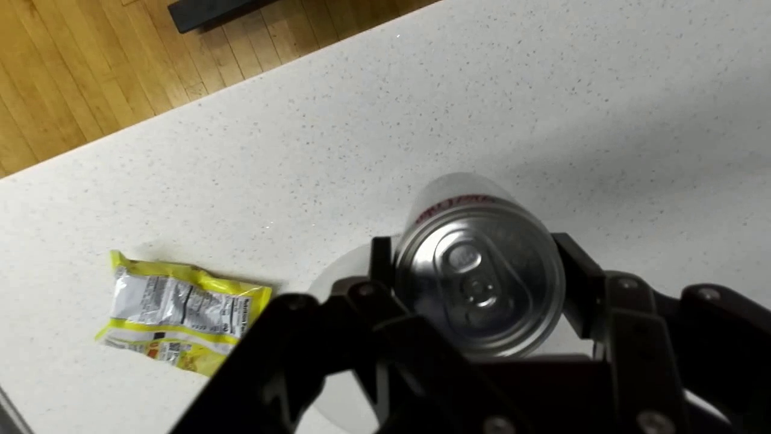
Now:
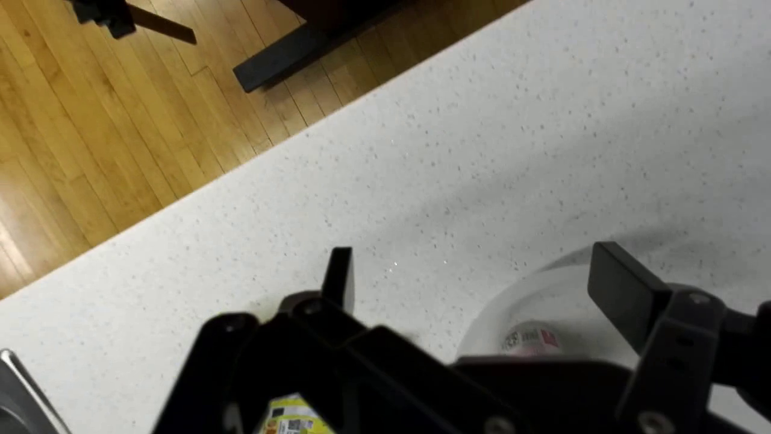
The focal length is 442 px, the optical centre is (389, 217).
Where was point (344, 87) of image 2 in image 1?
[282, 41]
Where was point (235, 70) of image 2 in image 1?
[170, 7]
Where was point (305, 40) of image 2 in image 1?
out of view
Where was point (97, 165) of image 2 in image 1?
[13, 87]
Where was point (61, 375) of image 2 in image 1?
out of view
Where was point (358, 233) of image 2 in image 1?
[241, 193]
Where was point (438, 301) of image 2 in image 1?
[306, 256]
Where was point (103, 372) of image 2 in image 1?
[3, 294]
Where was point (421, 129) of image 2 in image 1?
[300, 111]
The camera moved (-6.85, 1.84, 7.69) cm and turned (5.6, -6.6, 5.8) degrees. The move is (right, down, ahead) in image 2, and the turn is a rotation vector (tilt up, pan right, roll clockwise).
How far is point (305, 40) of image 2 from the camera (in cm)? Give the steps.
Match in image 1: out of view, so can't triangulate
Estimated depth ≈ 114.8 cm
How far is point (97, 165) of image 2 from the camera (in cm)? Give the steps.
Match in image 1: (13, 87)
Lens distortion: small
Corrected for the turn = (13, 87) rotated by (-5.6, 6.6, -5.8) degrees = (91, 174)
Shift in y = 174 - 165 = 9 px, too small to triangulate
Estimated depth ≈ 137.8 cm
